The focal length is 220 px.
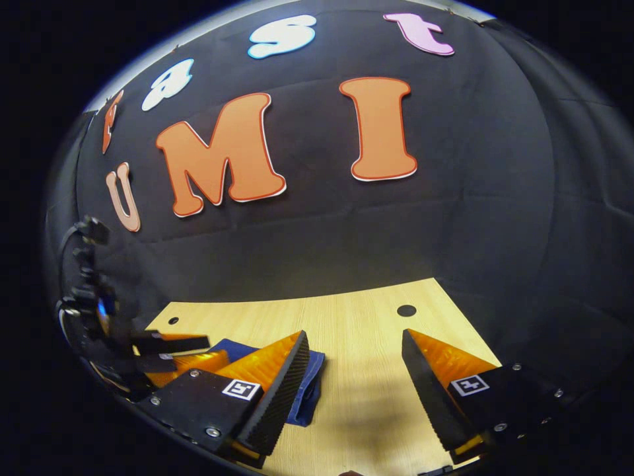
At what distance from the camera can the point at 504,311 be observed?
15.96 inches

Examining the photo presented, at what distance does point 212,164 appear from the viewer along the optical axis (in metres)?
0.466

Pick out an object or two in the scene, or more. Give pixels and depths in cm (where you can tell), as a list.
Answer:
- black cloth wall [347, 231]: 54.8 cm
- jeans [308, 390]

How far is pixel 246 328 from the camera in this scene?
601mm

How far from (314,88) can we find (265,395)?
0.539 metres

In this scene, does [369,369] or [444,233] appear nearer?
[369,369]

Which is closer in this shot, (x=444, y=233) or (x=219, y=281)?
(x=444, y=233)

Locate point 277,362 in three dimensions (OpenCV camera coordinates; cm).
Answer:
(-2.6, 8.0, 10.1)

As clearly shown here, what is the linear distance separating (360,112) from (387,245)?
0.397 metres

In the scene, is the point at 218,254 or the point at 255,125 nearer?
the point at 255,125

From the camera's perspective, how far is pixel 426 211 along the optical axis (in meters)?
0.492

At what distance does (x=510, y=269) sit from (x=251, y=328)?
79.6 centimetres

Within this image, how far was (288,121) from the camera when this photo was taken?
405mm

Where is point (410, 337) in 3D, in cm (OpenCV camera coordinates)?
(6.3, 7.9, 12.2)

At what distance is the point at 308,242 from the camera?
0.575 meters

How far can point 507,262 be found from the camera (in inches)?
15.32

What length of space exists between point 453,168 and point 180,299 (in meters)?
1.145

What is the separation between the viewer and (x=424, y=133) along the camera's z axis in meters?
0.383
